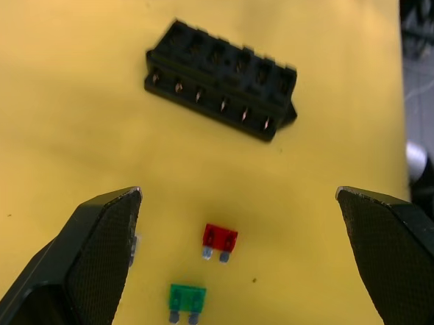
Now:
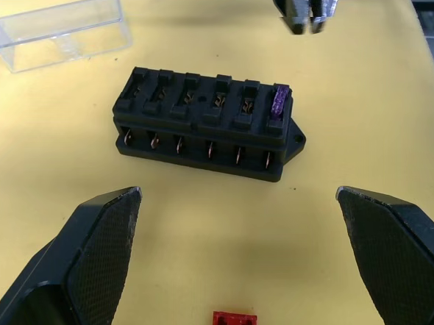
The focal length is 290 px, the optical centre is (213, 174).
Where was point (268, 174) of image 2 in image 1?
[263, 135]
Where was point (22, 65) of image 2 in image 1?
out of view
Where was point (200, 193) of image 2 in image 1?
[207, 138]
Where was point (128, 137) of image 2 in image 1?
[157, 77]
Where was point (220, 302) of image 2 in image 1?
[211, 220]
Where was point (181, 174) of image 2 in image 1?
[193, 119]
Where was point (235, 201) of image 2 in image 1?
[234, 150]
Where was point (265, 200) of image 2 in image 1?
[257, 154]
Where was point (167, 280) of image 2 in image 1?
[172, 197]
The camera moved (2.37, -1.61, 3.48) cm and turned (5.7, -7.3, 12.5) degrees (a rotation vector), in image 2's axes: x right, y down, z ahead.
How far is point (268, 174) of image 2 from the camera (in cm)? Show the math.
Match in image 1: (263, 135)
Lens distortion: small
With the camera's turn undone = (263, 135) rotated by (-5.7, 7.3, -12.5) degrees = (294, 149)
Parallax in x = 294 - 268 = 26 px
Pixels from centre = 294 - 213 = 81 px
Depth = (focal length * move right - pixels from centre * move ahead) / parallax = (290 * 2.37 - 81 * 3.48) / 26 = (687.3 - 281.88) / 26 = 405.42 / 26 = 15.6 cm
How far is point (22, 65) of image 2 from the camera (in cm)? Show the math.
Match in image 1: out of view, so can't triangulate
Depth ≈ 20.9 cm
